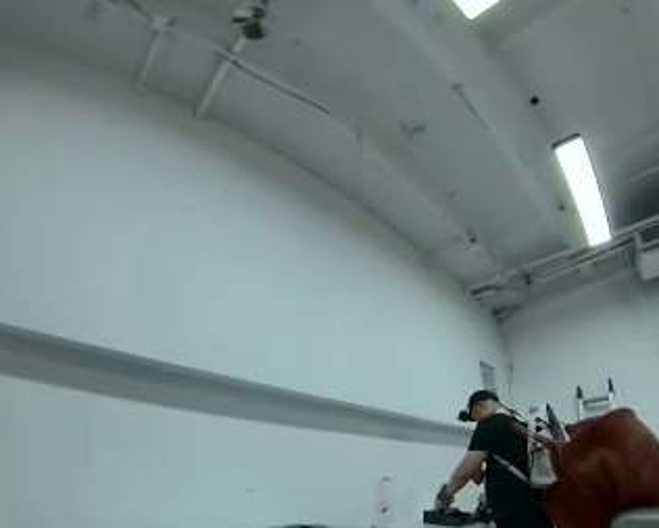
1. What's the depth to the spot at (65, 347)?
Looks like 93.0 centimetres.
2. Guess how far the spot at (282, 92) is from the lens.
Roughly 191.1 centimetres.
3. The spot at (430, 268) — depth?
Maybe 305.8 centimetres.
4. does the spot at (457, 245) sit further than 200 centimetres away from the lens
yes
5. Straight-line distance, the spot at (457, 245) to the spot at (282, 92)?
Just about 200.1 centimetres.
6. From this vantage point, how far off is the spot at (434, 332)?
Roughly 259.8 centimetres from the viewpoint.
